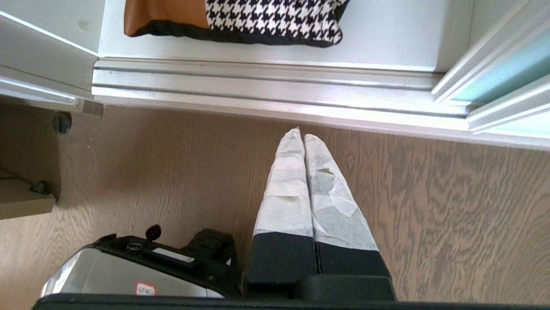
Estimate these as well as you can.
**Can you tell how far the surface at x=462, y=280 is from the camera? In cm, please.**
50.8 centimeters from the camera.

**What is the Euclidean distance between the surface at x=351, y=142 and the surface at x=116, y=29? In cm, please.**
Close to 60.1 centimeters.

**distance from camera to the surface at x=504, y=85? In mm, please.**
Around 329 millimeters.

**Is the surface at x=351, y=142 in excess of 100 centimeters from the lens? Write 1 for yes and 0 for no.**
0

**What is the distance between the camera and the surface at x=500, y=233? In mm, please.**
The surface at x=500, y=233 sits about 495 millimeters away.

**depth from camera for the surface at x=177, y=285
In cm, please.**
Somewhere near 37.7 centimeters.

